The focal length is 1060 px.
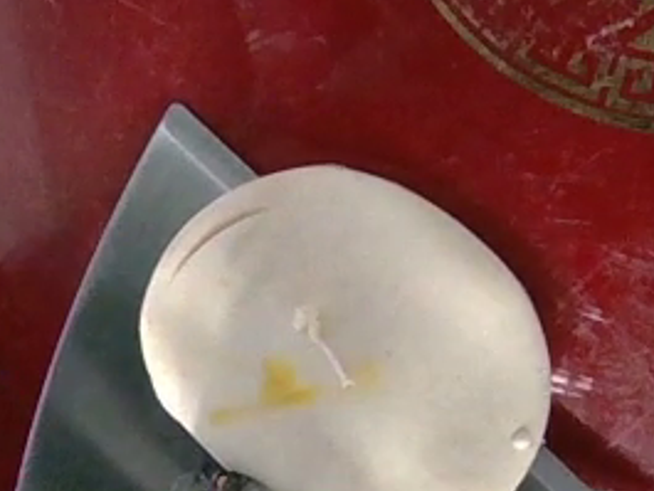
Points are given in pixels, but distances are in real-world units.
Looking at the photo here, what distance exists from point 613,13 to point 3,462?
122 mm

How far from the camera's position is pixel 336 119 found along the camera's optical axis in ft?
0.452

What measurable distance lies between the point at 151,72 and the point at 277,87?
0.72 inches

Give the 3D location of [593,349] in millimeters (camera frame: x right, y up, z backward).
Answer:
(34, -14, -140)

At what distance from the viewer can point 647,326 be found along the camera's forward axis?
0.445 ft

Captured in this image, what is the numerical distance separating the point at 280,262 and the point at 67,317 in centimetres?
5.2

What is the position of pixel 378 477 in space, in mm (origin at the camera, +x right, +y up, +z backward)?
(7, -31, -139)

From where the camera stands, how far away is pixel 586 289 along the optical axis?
137 millimetres

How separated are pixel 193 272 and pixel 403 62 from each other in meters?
0.037

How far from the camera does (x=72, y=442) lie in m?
0.161

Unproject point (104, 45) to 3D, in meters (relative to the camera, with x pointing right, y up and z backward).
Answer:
(-0.030, 0.027, -0.145)

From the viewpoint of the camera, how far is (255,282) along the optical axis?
137mm

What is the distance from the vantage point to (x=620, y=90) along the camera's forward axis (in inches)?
4.86

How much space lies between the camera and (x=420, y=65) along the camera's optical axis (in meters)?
0.130

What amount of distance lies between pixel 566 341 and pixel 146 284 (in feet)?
0.195

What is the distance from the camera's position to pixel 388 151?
0.137 metres

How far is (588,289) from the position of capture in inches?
5.37

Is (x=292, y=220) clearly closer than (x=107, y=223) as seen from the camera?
Yes

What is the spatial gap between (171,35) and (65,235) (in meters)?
0.040
